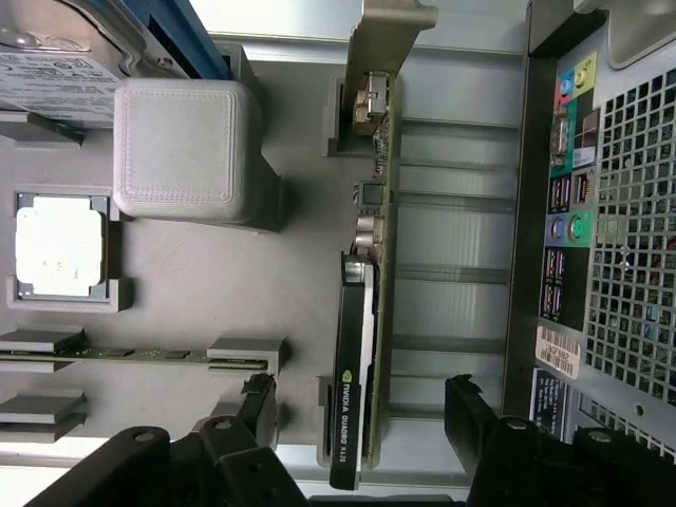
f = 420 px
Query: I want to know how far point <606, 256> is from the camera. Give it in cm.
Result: Maybe 16.8 centimetres.
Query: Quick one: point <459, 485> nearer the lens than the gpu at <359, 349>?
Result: nope
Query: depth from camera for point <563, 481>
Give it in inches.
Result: Estimated at 3.4 inches.
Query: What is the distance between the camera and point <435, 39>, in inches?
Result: Close to 9.0 inches.
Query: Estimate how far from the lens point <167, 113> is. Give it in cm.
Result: Roughly 8.4 centimetres.
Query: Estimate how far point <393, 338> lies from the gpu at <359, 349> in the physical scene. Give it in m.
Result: Looks like 0.090 metres.
